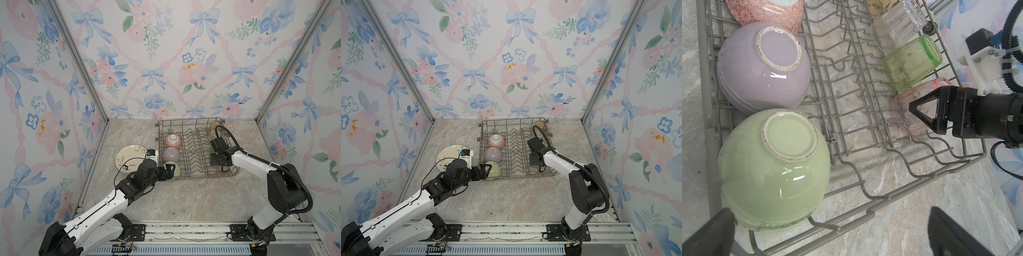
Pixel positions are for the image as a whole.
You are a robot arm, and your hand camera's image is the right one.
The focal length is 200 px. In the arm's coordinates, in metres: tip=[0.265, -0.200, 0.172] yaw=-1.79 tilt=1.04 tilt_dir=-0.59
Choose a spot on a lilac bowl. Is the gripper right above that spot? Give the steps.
Lilac bowl: pixel (764, 66)
Spot straight below the gripper: (772, 216)
Offset right in the image ≈ -0.026 m
Offset up in the image ≈ 0.127 m
Image right, in the arm's axes = (cos(yaw), sin(yaw)) = (cos(-1.79), sin(-1.79)) = (-0.217, -0.976)
Image up, in the arm's axes = (-sin(yaw), cos(yaw)) = (0.976, -0.217)
Move = offset right · image right + offset up · image up = -0.026 · (-0.217, -0.976) + 0.127 · (0.976, -0.217) = (0.130, -0.002) m
Target = tip + move = (0.265, -0.200) + (0.130, -0.002) = (0.395, -0.202) m
Length of the move = √(0.130² + (-0.002)²) = 0.130 m
Lined up (within 0.02 m)? 0.130 ≥ 0.02, so no
